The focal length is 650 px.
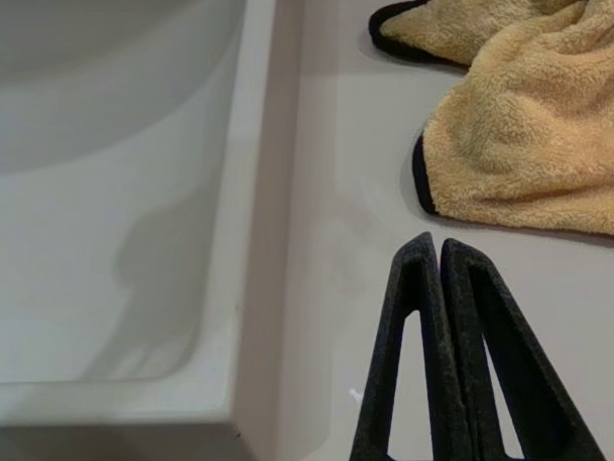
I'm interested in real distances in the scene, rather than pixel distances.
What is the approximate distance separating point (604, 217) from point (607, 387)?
8.2cm

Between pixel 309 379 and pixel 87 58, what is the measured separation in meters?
0.296

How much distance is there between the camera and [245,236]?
254 mm

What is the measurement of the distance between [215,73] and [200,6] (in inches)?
2.64

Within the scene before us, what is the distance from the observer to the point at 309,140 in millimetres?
356

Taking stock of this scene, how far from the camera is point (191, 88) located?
406 mm

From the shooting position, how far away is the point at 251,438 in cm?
22.9

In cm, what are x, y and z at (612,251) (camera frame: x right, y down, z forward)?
(14.4, 1.0, 29.0)

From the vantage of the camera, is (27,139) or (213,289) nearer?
(213,289)

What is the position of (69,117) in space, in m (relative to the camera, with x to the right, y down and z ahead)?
(-0.153, -0.072, 0.453)

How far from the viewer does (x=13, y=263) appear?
381 mm

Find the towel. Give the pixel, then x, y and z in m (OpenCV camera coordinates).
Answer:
(555, 111), at (0.117, -0.056, 0.298)

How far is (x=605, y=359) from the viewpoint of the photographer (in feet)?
0.850

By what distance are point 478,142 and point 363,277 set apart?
3.33 inches

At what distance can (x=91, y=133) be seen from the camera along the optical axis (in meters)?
0.436

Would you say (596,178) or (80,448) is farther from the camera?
(596,178)

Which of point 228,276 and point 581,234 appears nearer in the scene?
point 228,276

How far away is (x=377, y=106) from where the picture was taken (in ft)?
1.198
